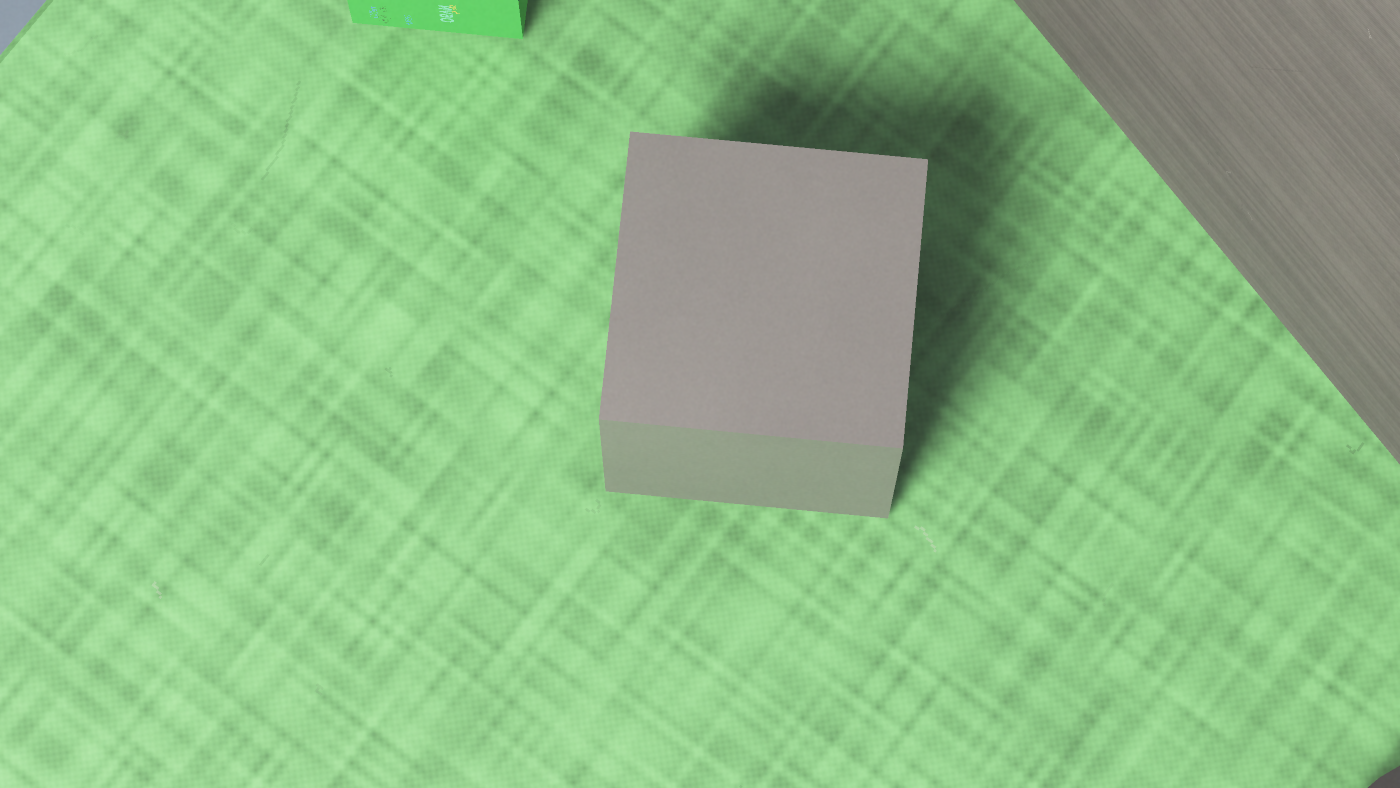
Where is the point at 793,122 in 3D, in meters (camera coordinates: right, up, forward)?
(0.020, 0.058, 0.821)

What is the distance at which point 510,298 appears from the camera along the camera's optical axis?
0.81 meters

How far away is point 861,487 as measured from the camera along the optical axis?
30.52 inches

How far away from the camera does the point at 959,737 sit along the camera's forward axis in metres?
0.79

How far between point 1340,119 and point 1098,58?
0.11 m

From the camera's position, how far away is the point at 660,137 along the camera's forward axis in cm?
75.8

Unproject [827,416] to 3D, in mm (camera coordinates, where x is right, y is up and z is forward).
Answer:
(25, -4, 743)

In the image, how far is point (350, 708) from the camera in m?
0.79

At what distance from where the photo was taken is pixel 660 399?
74.4 cm

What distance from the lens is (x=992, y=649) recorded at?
2.597 ft

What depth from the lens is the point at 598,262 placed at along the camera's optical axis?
0.81 metres

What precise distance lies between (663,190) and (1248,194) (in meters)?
0.12

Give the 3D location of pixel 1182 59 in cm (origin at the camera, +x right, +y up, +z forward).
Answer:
(9.5, 6.6, 75.9)

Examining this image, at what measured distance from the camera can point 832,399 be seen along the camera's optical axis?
744mm

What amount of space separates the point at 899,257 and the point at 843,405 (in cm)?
3.2

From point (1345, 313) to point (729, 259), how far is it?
0.411 ft

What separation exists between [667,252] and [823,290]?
0.03m

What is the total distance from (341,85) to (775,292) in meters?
0.13
